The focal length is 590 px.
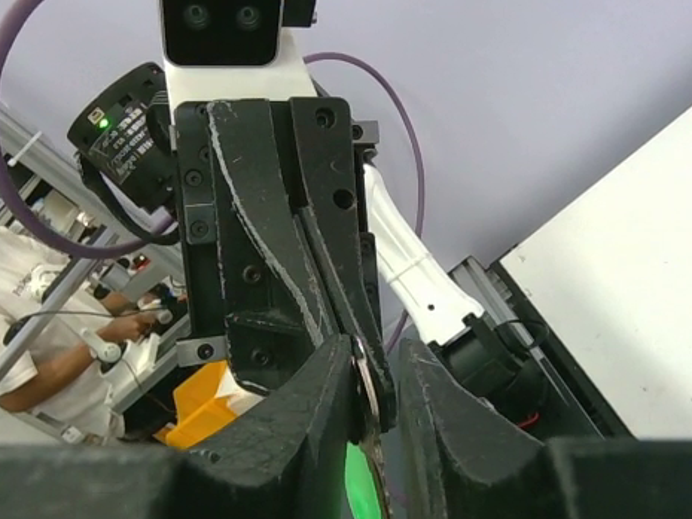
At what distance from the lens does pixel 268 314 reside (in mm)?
204

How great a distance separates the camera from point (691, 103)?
0.815 meters

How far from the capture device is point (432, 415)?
9.1 cm

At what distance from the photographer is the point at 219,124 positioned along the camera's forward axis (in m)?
0.200

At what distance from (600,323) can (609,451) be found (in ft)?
2.218

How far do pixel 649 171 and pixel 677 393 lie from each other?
0.332 m

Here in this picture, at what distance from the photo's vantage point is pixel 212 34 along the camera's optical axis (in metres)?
0.218

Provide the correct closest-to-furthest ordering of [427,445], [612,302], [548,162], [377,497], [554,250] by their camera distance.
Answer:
1. [427,445]
2. [377,497]
3. [612,302]
4. [554,250]
5. [548,162]

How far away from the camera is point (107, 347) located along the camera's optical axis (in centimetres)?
148.2

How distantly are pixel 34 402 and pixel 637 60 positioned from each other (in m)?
1.594

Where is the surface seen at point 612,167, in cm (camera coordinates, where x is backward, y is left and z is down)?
(-85.2, -39.8, -13.8)

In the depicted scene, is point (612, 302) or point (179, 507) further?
point (612, 302)

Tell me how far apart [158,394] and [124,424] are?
17.6 cm

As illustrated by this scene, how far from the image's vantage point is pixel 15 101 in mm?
715

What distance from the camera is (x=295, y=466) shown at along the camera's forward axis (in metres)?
0.070

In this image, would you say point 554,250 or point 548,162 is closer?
point 554,250

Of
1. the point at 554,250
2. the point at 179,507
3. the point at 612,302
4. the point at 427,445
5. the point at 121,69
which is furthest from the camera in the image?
the point at 554,250

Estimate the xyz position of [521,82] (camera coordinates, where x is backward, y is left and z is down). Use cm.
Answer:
(-77.6, -23.5, -23.7)

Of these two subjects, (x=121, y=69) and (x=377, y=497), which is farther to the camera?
(x=121, y=69)

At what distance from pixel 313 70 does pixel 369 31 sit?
84mm

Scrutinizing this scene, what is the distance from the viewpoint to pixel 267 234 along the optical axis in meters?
0.185

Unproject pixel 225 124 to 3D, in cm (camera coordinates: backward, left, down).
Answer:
(-20.0, 4.0, -4.5)

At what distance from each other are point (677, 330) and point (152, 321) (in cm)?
130.7
